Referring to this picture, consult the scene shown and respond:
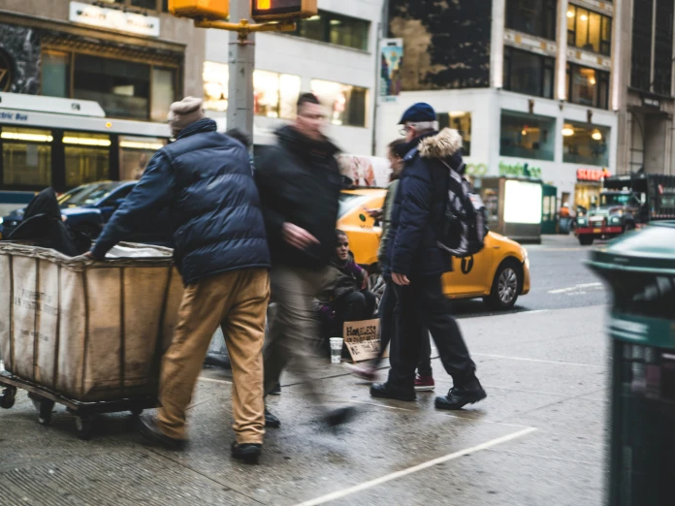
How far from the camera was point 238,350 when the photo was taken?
4478 mm

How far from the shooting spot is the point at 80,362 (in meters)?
4.60

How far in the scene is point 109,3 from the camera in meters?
28.7

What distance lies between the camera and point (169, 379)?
4.44 m

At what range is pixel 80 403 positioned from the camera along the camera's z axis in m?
4.60

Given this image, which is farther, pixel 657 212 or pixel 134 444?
pixel 657 212

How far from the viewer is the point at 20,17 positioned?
26.6 metres

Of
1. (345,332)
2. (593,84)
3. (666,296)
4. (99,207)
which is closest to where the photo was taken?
(666,296)

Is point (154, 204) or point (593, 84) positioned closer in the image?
point (154, 204)

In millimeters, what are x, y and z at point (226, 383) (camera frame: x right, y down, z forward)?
(-817, 959, 6245)

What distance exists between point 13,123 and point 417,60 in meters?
33.4

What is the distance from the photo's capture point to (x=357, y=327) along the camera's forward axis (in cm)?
733

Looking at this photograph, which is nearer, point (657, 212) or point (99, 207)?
point (99, 207)

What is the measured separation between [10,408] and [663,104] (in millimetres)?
62193

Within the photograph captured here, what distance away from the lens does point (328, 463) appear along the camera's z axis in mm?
4394

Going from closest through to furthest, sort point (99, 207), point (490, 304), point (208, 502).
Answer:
point (208, 502) → point (490, 304) → point (99, 207)

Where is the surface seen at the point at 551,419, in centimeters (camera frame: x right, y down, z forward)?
(135, 105, 538)

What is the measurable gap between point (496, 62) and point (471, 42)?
2072 millimetres

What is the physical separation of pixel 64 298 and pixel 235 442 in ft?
3.99

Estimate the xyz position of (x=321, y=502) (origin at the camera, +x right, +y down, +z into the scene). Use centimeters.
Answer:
(-7, 112, 380)

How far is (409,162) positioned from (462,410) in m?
1.68

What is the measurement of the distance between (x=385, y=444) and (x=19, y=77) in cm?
2521

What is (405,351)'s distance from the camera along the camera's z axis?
581 centimetres
